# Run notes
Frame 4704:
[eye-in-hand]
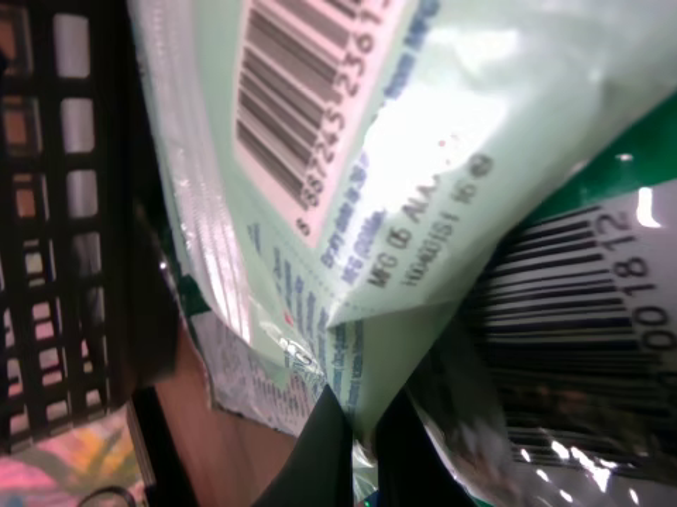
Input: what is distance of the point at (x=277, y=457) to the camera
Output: 8.1in
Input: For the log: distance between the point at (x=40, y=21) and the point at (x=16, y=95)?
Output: 1.3in
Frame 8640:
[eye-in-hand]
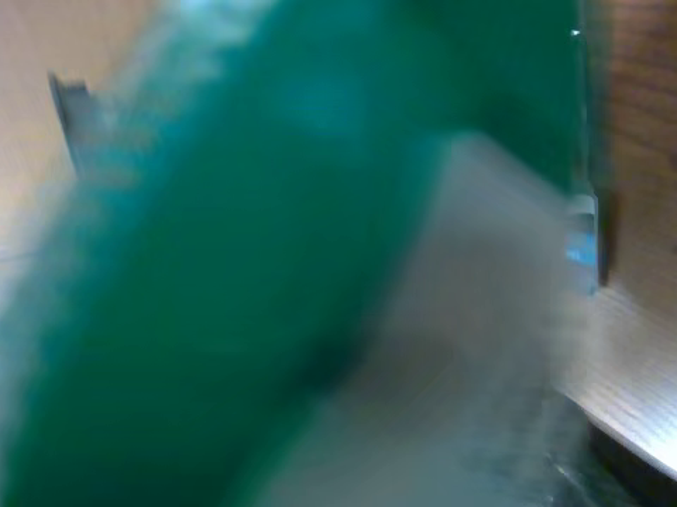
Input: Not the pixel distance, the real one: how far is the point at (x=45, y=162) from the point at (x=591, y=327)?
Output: 32.5in
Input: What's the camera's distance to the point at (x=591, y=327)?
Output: 11.2in
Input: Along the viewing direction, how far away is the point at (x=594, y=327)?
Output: 11.2in
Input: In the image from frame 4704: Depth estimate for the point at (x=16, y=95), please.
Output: 7.9in
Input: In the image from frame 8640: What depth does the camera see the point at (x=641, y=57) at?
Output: 8.3in
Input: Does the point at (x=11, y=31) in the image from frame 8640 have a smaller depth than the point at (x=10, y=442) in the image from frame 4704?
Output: No
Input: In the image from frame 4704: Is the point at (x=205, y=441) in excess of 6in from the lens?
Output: Yes
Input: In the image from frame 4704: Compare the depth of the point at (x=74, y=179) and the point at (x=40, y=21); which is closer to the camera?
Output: The point at (x=40, y=21)
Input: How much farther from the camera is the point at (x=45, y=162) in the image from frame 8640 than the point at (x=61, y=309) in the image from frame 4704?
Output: 19.7in
